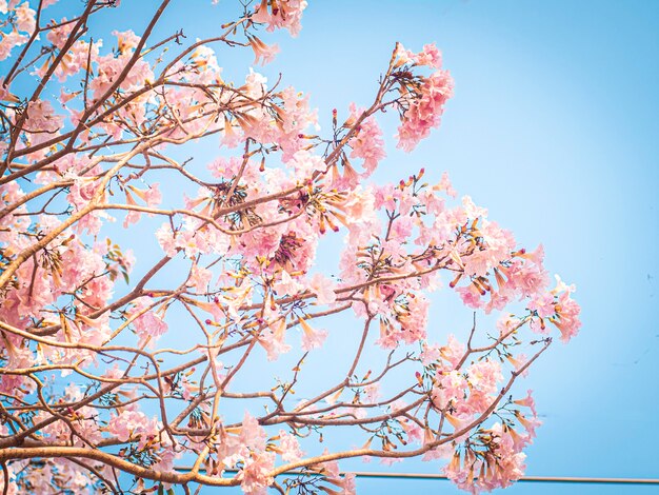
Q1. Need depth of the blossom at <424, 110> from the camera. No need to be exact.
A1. 7 feet, roughly.

